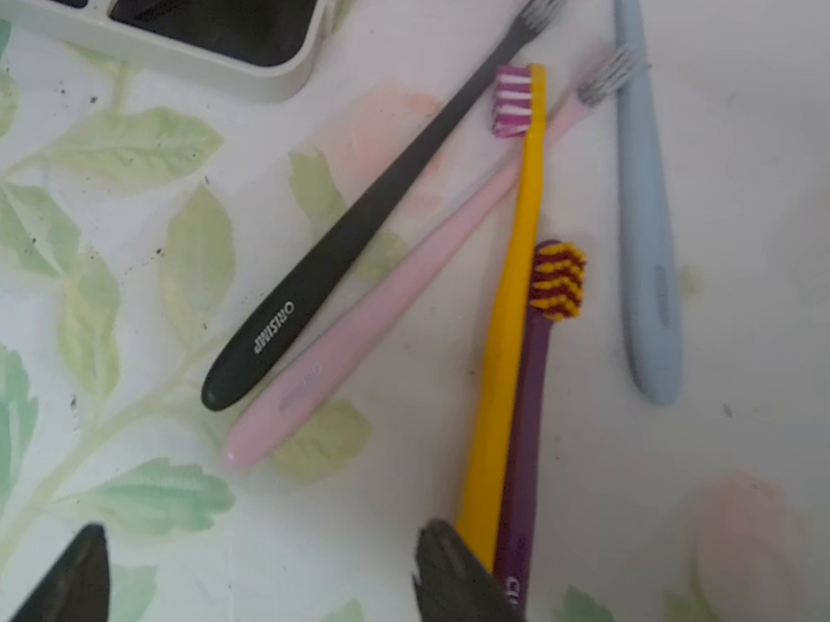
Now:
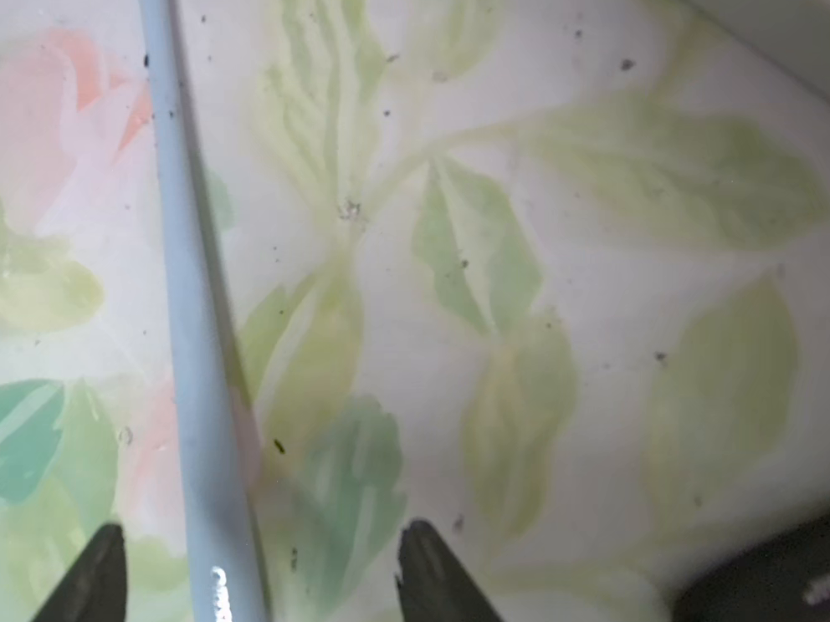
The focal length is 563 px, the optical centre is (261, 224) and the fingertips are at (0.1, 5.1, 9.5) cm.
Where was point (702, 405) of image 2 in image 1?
[189, 270]
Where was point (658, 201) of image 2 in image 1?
[132, 165]
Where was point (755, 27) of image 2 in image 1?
[141, 60]
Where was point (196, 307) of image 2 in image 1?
out of view
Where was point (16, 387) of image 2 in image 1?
out of view
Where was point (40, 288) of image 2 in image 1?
out of view
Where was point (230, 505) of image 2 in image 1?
out of view
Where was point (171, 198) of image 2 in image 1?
out of view
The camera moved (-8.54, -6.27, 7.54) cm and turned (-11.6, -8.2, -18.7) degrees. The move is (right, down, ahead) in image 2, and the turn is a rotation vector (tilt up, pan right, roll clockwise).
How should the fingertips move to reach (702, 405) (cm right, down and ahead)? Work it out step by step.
Match in image 1: (189, 270)
Lens distortion: small
Without the rotation = (189, 270) rotated by (11.6, 8.2, 18.7) degrees = (276, 145)
Parallax in x = 276 − 702 = -426 px
Pixels from centre = 276 − 261 = 15 px
Depth = (focal length × move right − pixels from centre × move ahead) / parallax = (563 × (-8.54) − 15 × 7.54) / (-426) = (-4808.02 − 113.1) / (-426) = -4921.12 / (-426) = 11.6 cm
Right of the camera ≈ 9.1 cm
Down from the camera ≈ 3.4 cm
From the fingertips = (right, down, depth) − fingertips = (9.1, 3.4, 11.6) − (0.1, 5.1, 9.5) = (9.0, -1.7, 2.1) cm
Between the fingers? no
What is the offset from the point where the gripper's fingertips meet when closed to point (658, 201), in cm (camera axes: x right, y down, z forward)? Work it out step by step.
Match in image 1: (132, 165)
Lens distortion: small
Without the rotation = (132, 165) rotated by (11.6, 8.2, 18.7) degrees = (254, 23)
Parallax in x = 254 − 658 = -404 px
Pixels from centre = 254 − 261 = -7 px
Depth = (focal length × move right − pixels from centre × move ahead) / parallax = (563 × (-8.54) − (-7) × 7.54) / (-404) = (-4808.02 − (-52.78)) / (-404) = -4755.24 / (-404) = 11.8 cm
Right of the camera = (x − centre x) × depth / focal length = (658 − 261) × 11.8 / 563 = 8.3 cm
Down from the camera = (y − centre y) × depth / focal length = (201 − 224) × 11.8 / 563 = -0.5 cm
From the fingertips = (right, down, depth) − fingertips = (8.3, -0.5, 11.8) − (0.1, 5.1, 9.5) = (8.2, -5.6, 2.3) cm
Between the fingers? no
